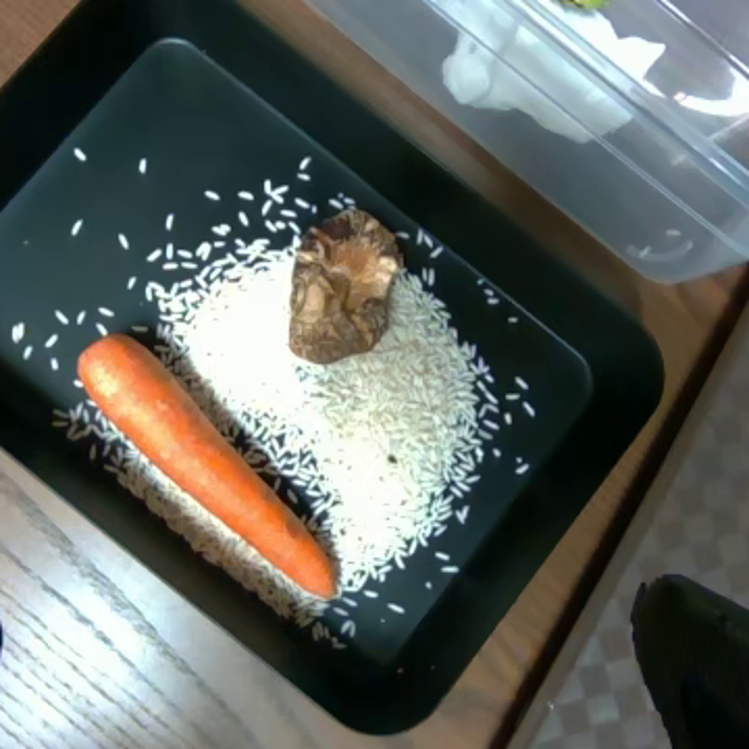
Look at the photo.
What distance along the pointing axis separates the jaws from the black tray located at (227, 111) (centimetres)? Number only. 24.7
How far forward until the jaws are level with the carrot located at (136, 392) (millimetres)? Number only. 153
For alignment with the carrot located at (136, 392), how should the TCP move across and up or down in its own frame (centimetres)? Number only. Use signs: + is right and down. (-6.8, 4.5)
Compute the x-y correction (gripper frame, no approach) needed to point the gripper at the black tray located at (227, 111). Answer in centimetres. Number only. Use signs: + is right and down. (-4.0, -4.6)
